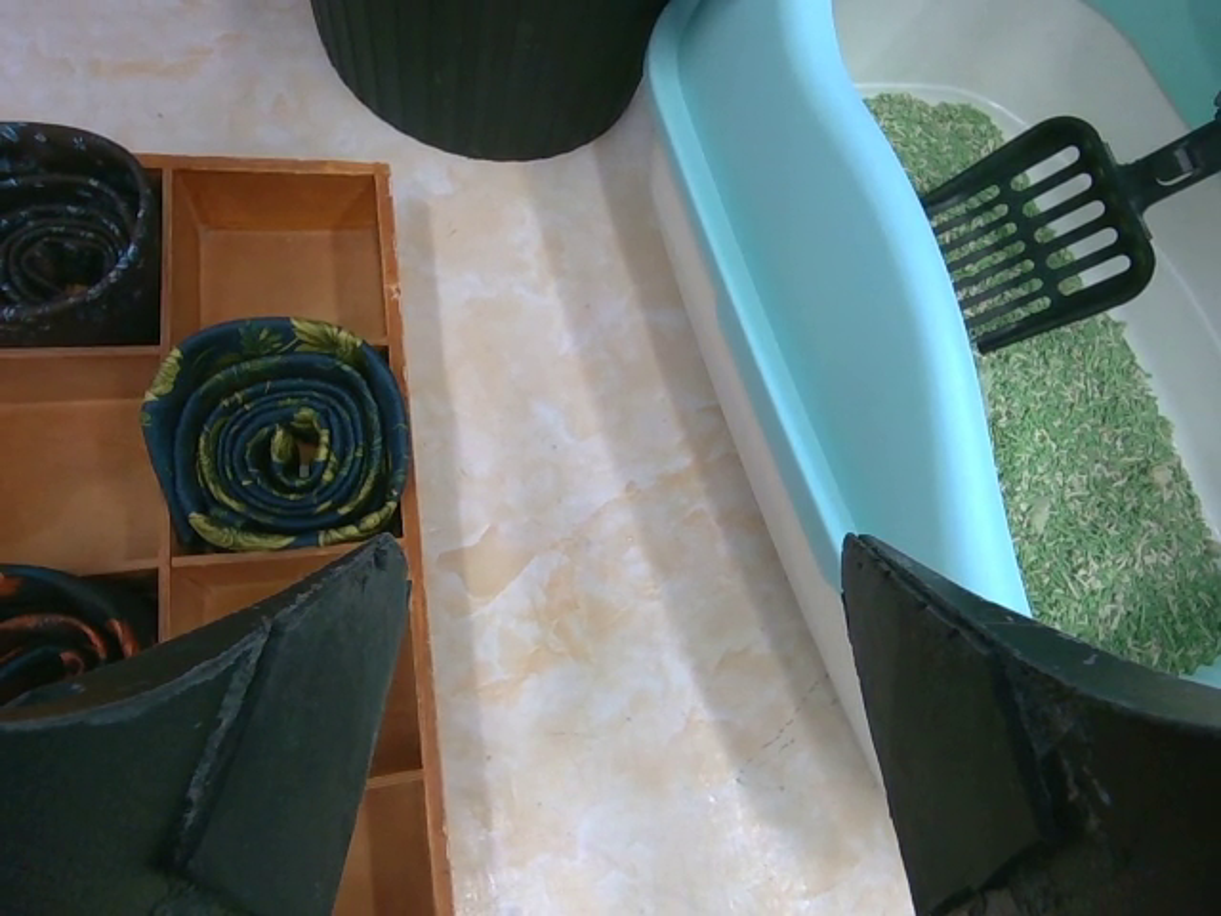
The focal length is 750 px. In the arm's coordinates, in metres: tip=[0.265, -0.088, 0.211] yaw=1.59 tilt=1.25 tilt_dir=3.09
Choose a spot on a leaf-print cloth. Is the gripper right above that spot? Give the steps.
Leaf-print cloth: pixel (273, 418)
Where the gripper would land: (526, 662)
Offset right in the image ≈ -0.109 m
Offset up in the image ≈ 0.084 m
Image right, in the arm's axes = (cos(yaw), sin(yaw)) = (cos(1.59), sin(1.59)) = (-0.019, 1.000)
Image up, in the arm's axes = (-sin(yaw), cos(yaw)) = (-1.000, -0.019)
Move = offset right × image right + offset up × image up = -0.109 × (-0.019, 1.000) + 0.084 × (-1.000, -0.019) = (-0.082, -0.111) m
New position = tip + move = (0.265, -0.088) + (-0.082, -0.111) = (0.183, -0.199) m
Distance to move = √((-0.082)² + (-0.111)²) = 0.138 m
Lined up (within 0.02 m)? 0.138 ≥ 0.02, so no
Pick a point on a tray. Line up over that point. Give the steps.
Tray: pixel (269, 237)
Where the gripper would land: (526, 662)
Offset right in the image ≈ -0.135 m
Offset up in the image ≈ 0.190 m
Image right, in the arm's axes = (cos(yaw), sin(yaw)) = (cos(1.59), sin(1.59)) = (-0.019, 1.000)
Image up, in the arm's axes = (-sin(yaw), cos(yaw)) = (-1.000, -0.019)
Move = offset right × image right + offset up × image up = -0.135 × (-0.019, 1.000) + 0.190 × (-1.000, -0.019) = (-0.187, -0.139) m
New position = tip + move = (0.265, -0.088) + (-0.187, -0.139) = (0.078, -0.227) m
Distance to move = √((-0.187)² + (-0.139)²) = 0.233 m
Lined up already (within 0.02 m)? 0.233 ≥ 0.02, so no
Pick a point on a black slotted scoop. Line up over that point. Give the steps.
Black slotted scoop: pixel (1040, 229)
Where the gripper would land: (526, 662)
Offset right in the image ≈ 0.249 m
Offset up in the image ≈ 0.219 m
Image right, in the arm's axes = (cos(yaw), sin(yaw)) = (cos(1.59), sin(1.59)) = (-0.019, 1.000)
Image up, in the arm's axes = (-sin(yaw), cos(yaw)) = (-1.000, -0.019)
Move = offset right × image right + offset up × image up = 0.249 × (-0.019, 1.000) + 0.219 × (-1.000, -0.019) = (-0.224, 0.245) m
New position = tip + move = (0.265, -0.088) + (-0.224, 0.245) = (0.041, 0.157) m
Distance to move = √((-0.224)² + 0.245²) = 0.332 m
Lined up already (within 0.02 m)? 0.332 ≥ 0.02, so no
